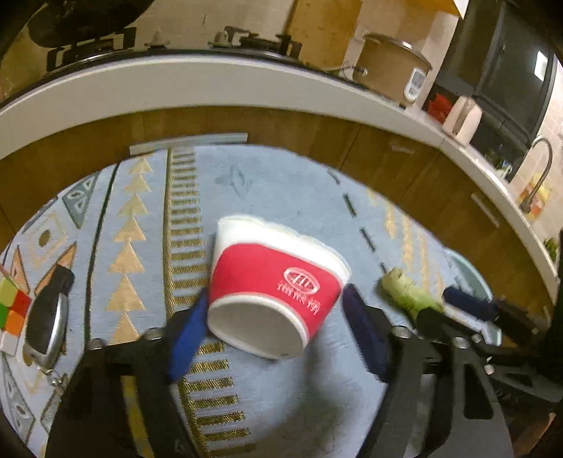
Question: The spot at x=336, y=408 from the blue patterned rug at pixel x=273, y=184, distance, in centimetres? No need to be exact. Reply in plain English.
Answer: The segment joining the spot at x=336, y=408 and the blue patterned rug at pixel x=273, y=184 has a length of 19 centimeters.

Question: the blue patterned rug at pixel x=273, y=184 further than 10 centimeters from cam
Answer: yep

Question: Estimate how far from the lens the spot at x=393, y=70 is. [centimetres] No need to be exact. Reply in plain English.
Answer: The photo places the spot at x=393, y=70 at a depth of 51 centimeters.

